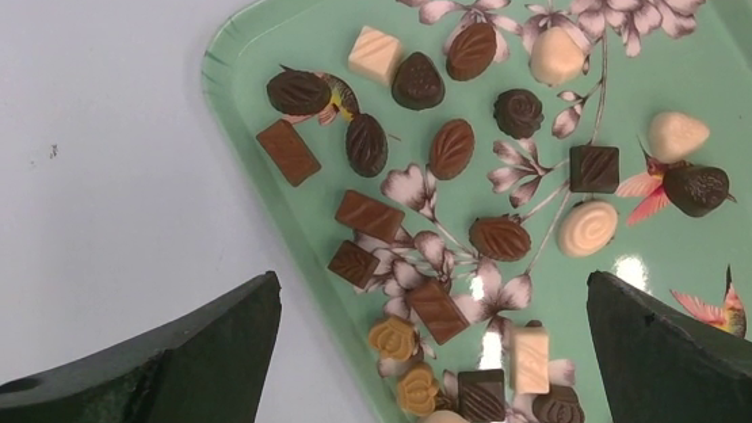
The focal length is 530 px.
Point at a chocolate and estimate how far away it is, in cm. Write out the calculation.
Position in the image: (281, 140)
Edges: (271, 126), (307, 177)
Size in the image = √((307 - 271)² + (177 - 126)²) = 62 px
Real size ≈ 3.5 cm
Depth = focal length · real size / size in the image = 530 · 3.5 / 62 = 29.9 cm
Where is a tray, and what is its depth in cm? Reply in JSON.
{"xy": [702, 56], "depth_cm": 31.9}
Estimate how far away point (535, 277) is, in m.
0.31
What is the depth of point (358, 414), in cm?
30.2
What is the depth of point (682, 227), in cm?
31.1
